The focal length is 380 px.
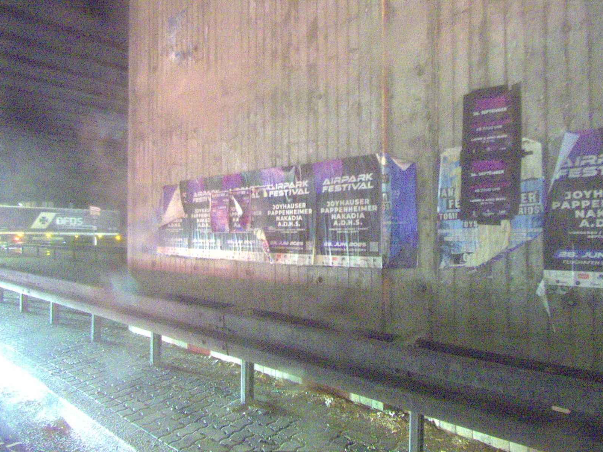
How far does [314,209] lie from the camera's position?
10.4 feet

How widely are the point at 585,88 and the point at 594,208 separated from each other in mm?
636

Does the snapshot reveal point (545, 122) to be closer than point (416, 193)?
Yes

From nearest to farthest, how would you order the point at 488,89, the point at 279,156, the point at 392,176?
the point at 488,89, the point at 392,176, the point at 279,156

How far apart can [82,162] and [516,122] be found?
67.2ft

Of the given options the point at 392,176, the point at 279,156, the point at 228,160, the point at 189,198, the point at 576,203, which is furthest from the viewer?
the point at 189,198

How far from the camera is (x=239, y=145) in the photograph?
12.1 ft

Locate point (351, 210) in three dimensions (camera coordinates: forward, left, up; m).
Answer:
(2.93, -0.38, 0.12)

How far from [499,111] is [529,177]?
44 centimetres

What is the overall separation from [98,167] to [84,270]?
29.2ft

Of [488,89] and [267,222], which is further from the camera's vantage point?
[267,222]

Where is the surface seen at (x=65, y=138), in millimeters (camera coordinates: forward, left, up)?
(14056, 9156, 3275)

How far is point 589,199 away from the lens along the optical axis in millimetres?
2106

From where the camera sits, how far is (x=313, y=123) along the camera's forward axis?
3.15 metres

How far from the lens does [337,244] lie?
9.89ft

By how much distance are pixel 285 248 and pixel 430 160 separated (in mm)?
1373

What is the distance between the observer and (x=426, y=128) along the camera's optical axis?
8.74 ft

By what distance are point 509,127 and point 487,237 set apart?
655 mm

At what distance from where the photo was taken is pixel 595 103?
210 centimetres

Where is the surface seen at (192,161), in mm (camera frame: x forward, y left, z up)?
(4150, 1229, 699)

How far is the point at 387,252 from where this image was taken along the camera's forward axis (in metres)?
2.77

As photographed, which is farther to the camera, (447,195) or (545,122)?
(447,195)

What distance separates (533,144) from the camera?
2230mm
